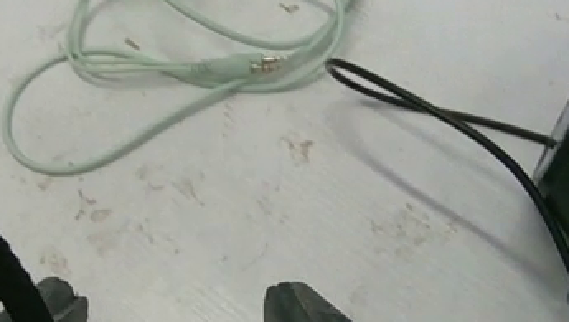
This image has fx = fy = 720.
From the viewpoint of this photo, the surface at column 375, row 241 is 337 mm away.
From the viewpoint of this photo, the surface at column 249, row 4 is 424 mm away.
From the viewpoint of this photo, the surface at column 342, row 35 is 404 mm away.
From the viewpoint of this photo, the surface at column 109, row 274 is 338 mm away.
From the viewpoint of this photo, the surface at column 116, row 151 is 374 mm away.
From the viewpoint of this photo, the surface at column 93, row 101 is 396 mm away.
